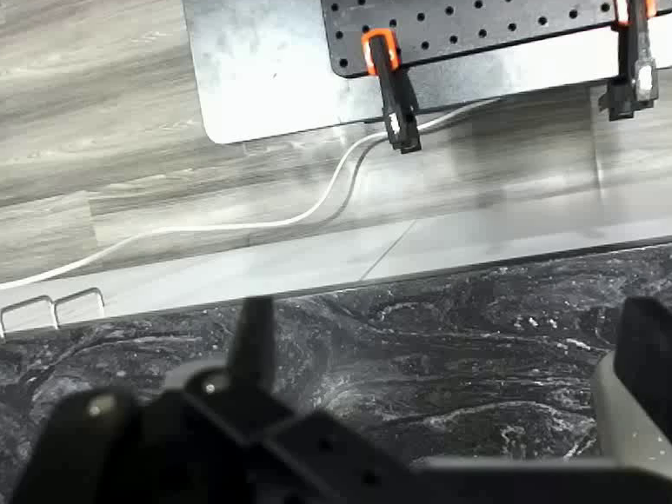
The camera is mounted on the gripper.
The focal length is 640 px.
Prompt: Which is nearer to the camera, would you say: pixel (161, 223) or pixel (347, 36)? Answer in JSON.
Response: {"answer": "pixel (347, 36)"}

Prompt: the camera and pixel (387, 392) more than 10 inches apart? Answer in JSON.
Response: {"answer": true}

Prompt: Estimate how far from the lens pixel (398, 408) is. Use inches. Answer in JSON.
Response: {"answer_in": 24.9}

Prompt: Estimate depth: pixel (63, 23). Use inches. Answer in JSON.
Response: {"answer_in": 62.1}

Prompt: Of pixel (84, 351) and pixel (26, 102), which one is farther from the camera? Answer in JSON.
Response: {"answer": "pixel (26, 102)"}

